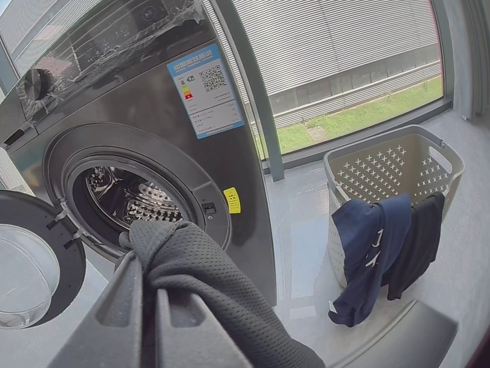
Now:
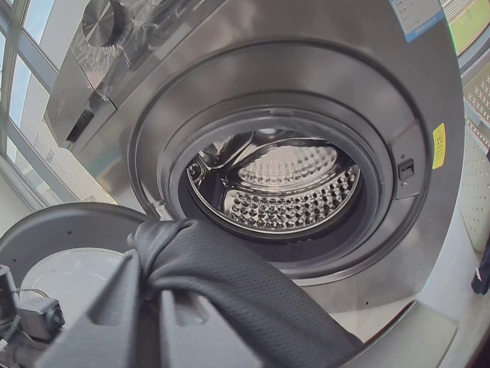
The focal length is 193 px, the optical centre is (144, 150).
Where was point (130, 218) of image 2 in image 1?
[41, 208]
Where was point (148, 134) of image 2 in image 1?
[57, 153]
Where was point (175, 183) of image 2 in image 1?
[70, 187]
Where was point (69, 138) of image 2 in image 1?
[5, 142]
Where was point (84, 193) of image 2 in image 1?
[10, 181]
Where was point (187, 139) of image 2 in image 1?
[77, 162]
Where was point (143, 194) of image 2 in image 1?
[53, 192]
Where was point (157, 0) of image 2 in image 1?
[64, 87]
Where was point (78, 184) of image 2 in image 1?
[5, 171]
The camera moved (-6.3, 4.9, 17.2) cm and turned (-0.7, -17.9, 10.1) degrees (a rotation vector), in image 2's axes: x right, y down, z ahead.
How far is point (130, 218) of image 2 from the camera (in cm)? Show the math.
Same point in image 1: (41, 208)
Lens distortion: too large to triangulate
Depth by eye ≈ 34.2 cm
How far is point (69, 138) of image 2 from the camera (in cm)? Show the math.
Same point in image 1: (5, 142)
Lens distortion: too large to triangulate
Depth by eye ≈ 36.9 cm
